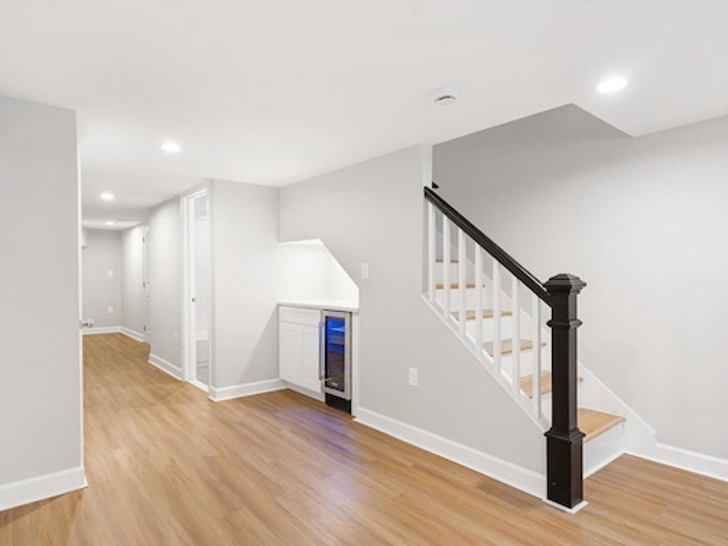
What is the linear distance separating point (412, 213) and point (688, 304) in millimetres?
1805

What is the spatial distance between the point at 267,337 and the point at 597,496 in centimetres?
317

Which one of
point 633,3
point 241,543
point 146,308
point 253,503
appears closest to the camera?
point 633,3

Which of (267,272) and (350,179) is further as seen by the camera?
(267,272)

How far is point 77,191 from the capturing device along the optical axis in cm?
244

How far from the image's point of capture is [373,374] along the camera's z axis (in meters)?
3.45

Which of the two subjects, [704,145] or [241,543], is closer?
[241,543]

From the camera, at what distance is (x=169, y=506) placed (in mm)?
2204

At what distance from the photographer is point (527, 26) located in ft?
5.39

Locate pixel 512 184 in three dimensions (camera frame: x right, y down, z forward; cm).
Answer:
(119, -71, 349)

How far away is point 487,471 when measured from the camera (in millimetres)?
2576

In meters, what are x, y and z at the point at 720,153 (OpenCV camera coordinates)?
(2.07, -0.69, 2.53)

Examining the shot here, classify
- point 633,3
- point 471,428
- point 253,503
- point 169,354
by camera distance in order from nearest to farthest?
point 633,3
point 253,503
point 471,428
point 169,354

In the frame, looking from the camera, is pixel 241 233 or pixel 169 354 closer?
pixel 241 233

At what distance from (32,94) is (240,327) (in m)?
2.55

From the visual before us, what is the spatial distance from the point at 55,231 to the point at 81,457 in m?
1.27

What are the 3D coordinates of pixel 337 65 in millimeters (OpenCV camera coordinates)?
(-120, -924, 1945)

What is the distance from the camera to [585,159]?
3061mm

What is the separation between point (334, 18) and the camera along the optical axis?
1.59 meters

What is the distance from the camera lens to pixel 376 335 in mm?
3421

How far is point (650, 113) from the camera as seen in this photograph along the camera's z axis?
8.14ft

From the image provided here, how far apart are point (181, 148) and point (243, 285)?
1.55 meters

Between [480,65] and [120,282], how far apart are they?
9070mm
